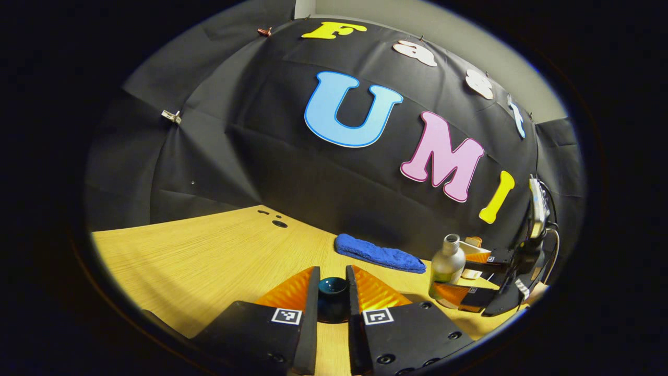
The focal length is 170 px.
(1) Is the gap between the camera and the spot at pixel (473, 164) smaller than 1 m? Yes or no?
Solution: yes
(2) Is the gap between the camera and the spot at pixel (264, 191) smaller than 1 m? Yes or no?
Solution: yes
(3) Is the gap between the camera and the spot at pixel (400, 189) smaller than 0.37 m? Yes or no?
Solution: no
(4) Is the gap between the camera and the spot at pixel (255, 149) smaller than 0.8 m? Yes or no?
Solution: yes
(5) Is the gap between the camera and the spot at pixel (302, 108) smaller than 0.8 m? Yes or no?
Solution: yes
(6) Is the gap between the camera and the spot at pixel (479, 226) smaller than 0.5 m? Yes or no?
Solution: no
